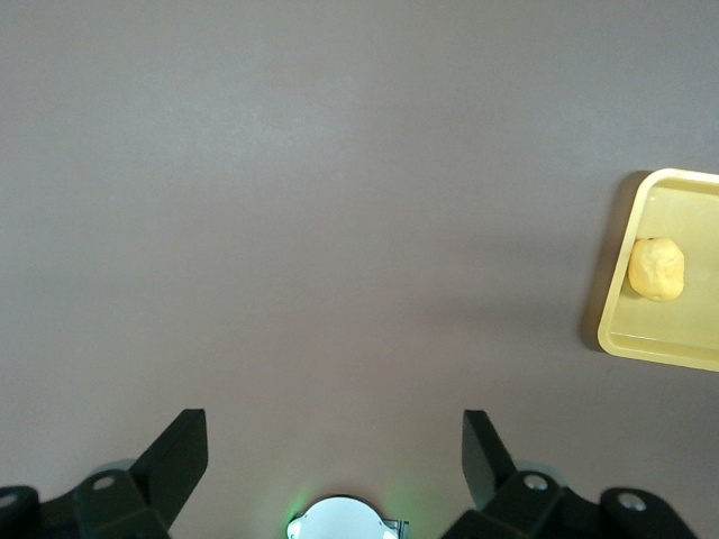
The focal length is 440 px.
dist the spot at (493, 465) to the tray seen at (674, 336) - 651 mm
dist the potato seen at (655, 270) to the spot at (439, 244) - 281 mm
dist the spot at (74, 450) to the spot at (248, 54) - 703 mm
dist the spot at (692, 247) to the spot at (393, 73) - 469 mm
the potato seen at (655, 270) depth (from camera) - 564 mm
